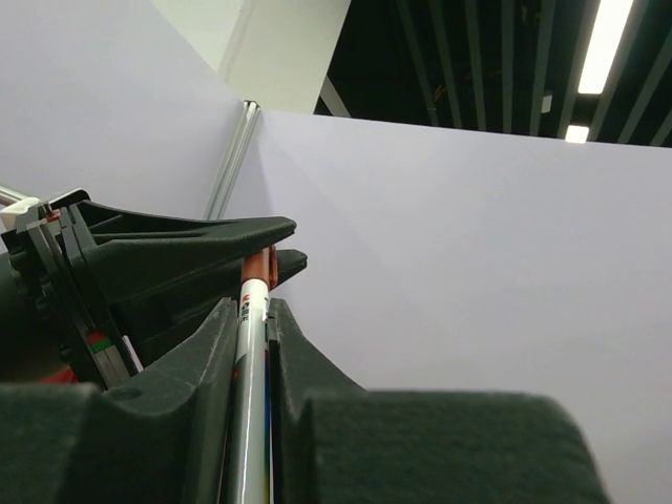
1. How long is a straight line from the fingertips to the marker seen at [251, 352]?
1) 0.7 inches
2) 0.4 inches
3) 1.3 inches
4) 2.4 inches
3
